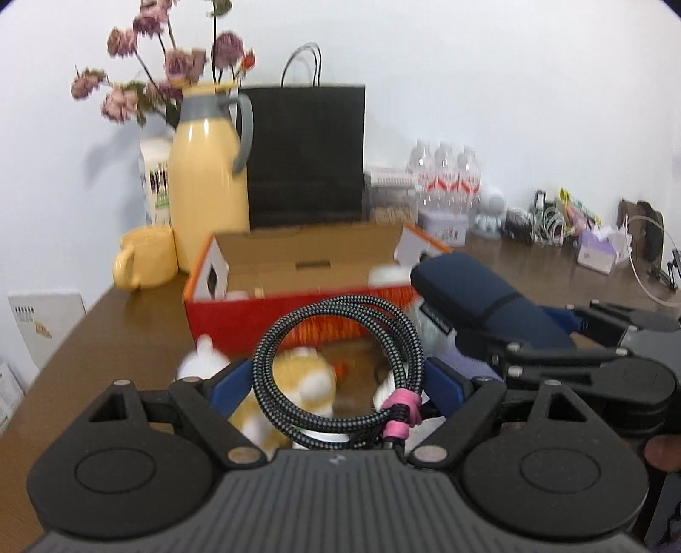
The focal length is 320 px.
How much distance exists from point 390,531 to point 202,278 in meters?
0.35

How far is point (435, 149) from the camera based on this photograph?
0.71 meters

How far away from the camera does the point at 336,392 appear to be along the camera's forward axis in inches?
10.82

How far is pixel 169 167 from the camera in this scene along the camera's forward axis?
436 mm

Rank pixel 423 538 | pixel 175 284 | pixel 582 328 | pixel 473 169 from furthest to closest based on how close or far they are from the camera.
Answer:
pixel 473 169 > pixel 175 284 > pixel 582 328 > pixel 423 538

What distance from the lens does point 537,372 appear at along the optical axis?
0.407ft

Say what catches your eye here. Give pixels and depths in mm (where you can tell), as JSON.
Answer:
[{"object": "braided cable coil", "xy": [340, 362]}, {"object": "plush toy", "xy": [307, 378], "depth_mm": 217}, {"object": "pink tie", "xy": [405, 397]}]

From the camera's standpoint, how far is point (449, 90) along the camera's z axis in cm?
65.3

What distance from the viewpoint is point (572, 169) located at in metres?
0.78

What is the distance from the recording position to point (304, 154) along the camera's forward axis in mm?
585

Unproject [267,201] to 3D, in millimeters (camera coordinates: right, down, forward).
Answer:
(-143, -166, 615)

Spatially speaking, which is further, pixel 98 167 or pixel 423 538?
pixel 98 167

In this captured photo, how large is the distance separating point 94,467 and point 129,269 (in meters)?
0.46

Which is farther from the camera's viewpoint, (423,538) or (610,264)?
(610,264)

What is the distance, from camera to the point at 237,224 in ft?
1.65

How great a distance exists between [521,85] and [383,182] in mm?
567

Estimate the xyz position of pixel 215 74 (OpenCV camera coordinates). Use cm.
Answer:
(-22.4, -38.3, 45.6)
